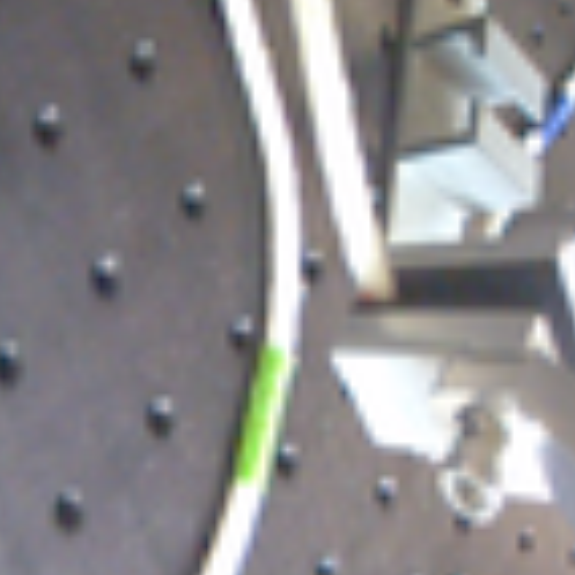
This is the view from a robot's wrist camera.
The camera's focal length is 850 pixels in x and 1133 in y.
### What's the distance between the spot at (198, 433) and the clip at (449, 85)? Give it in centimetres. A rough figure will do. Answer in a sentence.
The distance separating the spot at (198, 433) and the clip at (449, 85) is roughly 10 centimetres.

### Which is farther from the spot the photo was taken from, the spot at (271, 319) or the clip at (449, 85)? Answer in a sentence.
As for the spot at (271, 319) and the clip at (449, 85), the farther away is the clip at (449, 85).

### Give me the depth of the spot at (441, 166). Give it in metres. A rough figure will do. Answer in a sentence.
The camera is separated from the spot at (441, 166) by 0.21 metres.

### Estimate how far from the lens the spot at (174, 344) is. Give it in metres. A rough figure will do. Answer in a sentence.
The spot at (174, 344) lies at roughly 0.17 metres from the camera.

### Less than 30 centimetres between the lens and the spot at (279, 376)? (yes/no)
yes

